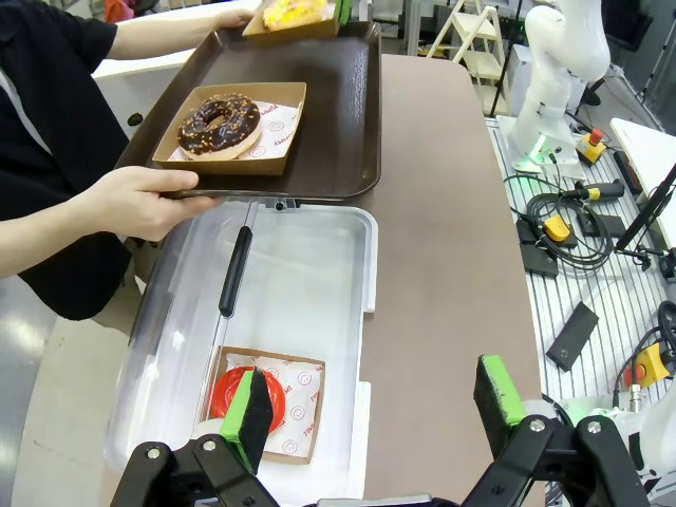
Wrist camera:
Between the spot at pixel (170, 421) and the spot at pixel (631, 372), which is at greater depth? Answer: spot at pixel (631, 372)
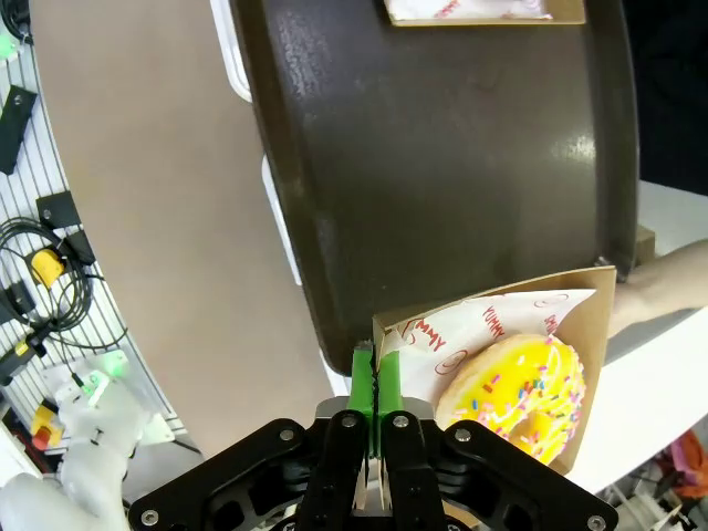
Between the yellow donut at (520, 392) and the spot at pixel (383, 183), which is at greater depth? Answer: spot at pixel (383, 183)
